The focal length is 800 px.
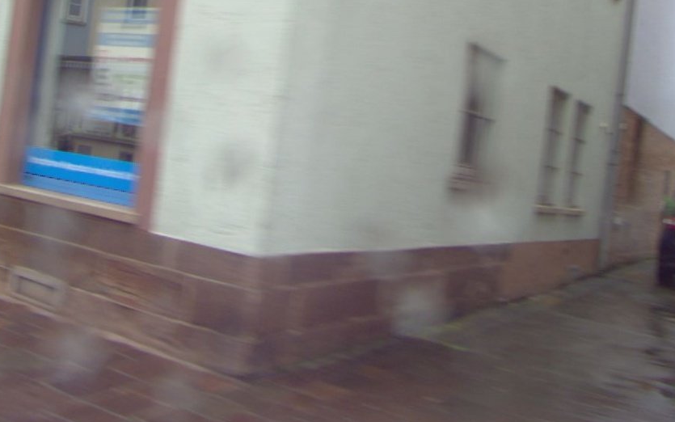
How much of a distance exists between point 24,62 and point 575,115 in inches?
279

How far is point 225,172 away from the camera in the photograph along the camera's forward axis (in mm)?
4939

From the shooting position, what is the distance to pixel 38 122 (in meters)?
6.21

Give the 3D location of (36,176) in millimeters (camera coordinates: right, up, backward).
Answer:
(-2337, 253, -6017)

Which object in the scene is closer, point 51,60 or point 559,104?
point 51,60

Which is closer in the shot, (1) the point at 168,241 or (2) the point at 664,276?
(1) the point at 168,241

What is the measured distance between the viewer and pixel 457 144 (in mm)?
7176

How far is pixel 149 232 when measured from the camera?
5.22 m

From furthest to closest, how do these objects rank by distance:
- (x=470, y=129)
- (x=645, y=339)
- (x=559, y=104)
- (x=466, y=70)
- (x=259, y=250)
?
(x=559, y=104)
(x=645, y=339)
(x=470, y=129)
(x=466, y=70)
(x=259, y=250)

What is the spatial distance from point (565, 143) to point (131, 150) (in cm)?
605

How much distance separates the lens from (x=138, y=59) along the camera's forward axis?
591cm

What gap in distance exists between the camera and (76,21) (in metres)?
12.3

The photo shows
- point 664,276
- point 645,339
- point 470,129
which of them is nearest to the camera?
point 470,129

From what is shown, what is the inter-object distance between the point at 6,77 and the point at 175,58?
5.76 ft

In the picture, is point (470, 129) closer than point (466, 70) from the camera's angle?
No

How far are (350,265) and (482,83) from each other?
116 inches

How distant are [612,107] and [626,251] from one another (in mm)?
3163

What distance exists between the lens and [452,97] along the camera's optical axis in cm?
695

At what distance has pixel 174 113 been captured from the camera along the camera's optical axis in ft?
16.9

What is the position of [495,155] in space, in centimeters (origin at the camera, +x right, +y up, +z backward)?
(156, 55, -813)

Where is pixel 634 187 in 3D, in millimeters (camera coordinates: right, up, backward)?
(5269, 446, -14864)

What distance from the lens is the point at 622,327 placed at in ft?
29.2

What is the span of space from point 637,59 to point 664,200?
4.85 metres
